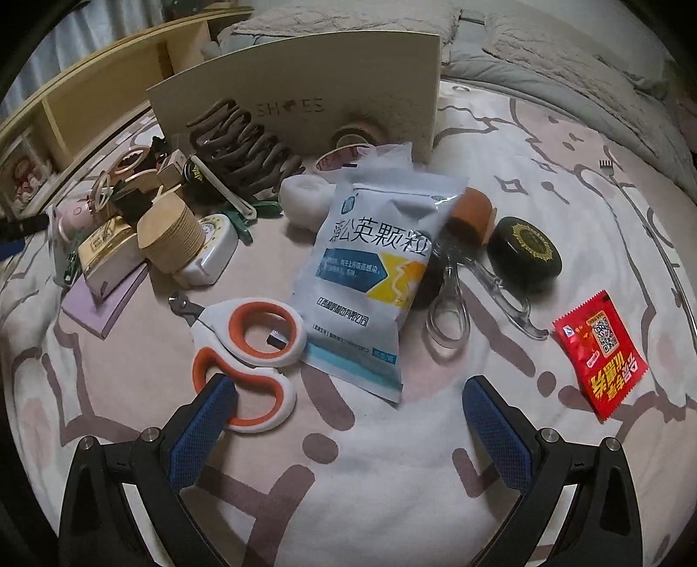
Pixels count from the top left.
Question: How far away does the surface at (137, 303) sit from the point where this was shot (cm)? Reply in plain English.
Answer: From the viewpoint of this photo, the surface at (137, 303) is 13.2 centimetres away.

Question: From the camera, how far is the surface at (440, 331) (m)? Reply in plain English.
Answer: The surface at (440, 331) lies at roughly 0.114 metres from the camera.

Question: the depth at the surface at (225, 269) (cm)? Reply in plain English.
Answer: The distance from the camera to the surface at (225, 269) is 13.7 centimetres.

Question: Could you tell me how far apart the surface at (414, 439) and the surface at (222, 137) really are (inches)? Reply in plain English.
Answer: Measured in 3D, the distance from the surface at (414, 439) to the surface at (222, 137) is 7.7 inches.

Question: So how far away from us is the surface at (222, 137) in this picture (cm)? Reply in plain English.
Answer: Measured from the camera, the surface at (222, 137) is 13.5 centimetres away.

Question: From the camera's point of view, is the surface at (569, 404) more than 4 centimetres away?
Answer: yes

